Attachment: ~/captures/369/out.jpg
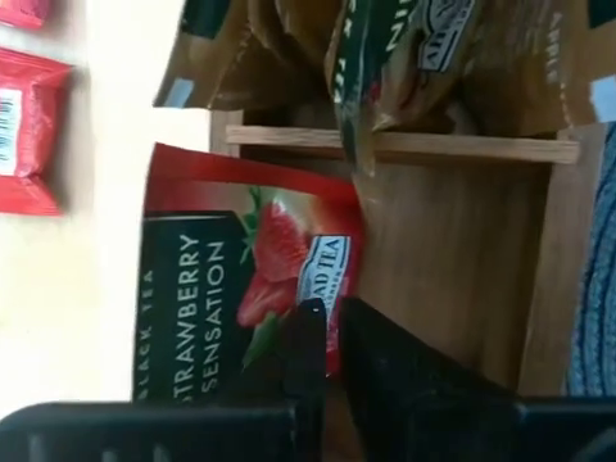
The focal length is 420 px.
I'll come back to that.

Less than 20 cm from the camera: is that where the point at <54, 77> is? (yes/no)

Yes

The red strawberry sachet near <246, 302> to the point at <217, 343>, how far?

1.0 cm

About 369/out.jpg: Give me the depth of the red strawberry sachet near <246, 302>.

8.7 cm

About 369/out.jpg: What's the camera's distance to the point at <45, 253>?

15.5 cm

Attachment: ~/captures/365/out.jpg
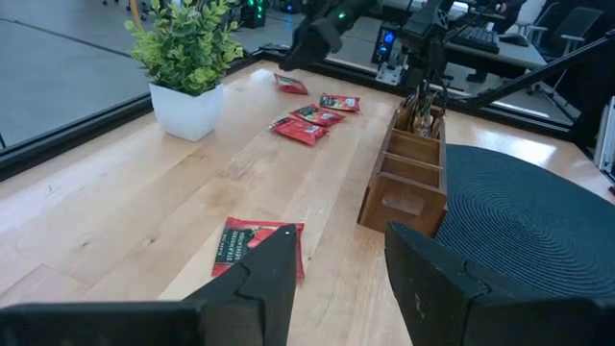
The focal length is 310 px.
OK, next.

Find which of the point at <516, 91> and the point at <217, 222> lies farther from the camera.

The point at <516, 91>

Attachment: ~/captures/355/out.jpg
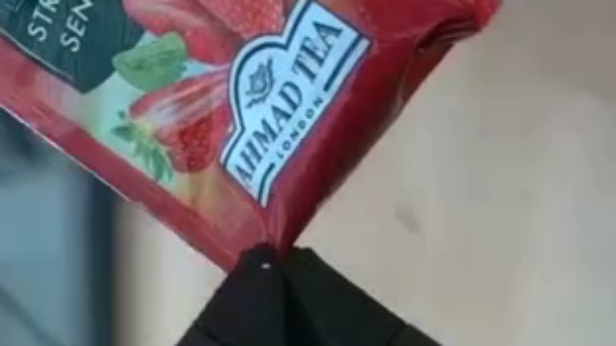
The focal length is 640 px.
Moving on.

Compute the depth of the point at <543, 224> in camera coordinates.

18.5 cm

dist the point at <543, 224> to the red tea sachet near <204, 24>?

12.3 cm

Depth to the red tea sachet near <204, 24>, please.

9.9 cm

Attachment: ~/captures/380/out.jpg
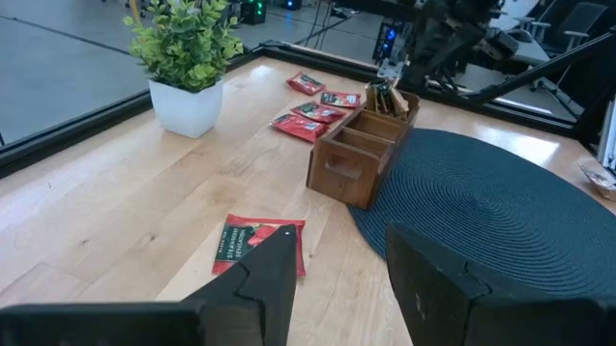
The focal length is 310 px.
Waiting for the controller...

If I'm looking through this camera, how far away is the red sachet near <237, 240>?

28.2 cm

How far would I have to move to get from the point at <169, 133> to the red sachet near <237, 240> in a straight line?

21.0 cm

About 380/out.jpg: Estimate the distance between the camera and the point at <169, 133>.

41.3 cm

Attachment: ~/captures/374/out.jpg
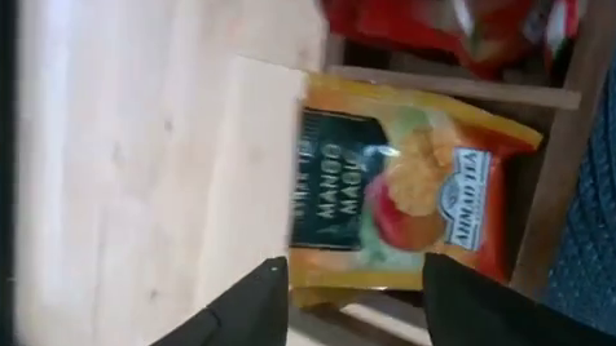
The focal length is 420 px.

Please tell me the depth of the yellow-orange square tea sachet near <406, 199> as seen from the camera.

12.1 cm

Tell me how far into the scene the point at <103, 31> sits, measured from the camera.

25.9 cm

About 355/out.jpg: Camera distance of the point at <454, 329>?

20.9 cm

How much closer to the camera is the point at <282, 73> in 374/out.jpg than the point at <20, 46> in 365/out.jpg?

257.9 cm

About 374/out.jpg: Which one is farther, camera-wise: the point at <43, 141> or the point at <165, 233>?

The point at <43, 141>

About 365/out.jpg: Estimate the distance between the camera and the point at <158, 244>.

27.4 cm

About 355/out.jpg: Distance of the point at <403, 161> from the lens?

21.0 cm

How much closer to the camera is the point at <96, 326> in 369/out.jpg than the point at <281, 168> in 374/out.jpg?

5.0 cm

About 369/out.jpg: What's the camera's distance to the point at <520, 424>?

3.6 cm

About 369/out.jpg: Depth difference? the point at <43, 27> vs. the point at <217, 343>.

6.2 cm

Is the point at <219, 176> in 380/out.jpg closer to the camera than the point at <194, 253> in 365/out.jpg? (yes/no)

No

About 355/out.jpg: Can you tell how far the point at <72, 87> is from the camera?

11.0 cm

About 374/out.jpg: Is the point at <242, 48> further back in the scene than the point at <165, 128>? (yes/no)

No

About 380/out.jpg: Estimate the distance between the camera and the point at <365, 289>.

26.5 cm

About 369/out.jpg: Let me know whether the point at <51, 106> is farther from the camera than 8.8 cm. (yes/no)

Yes

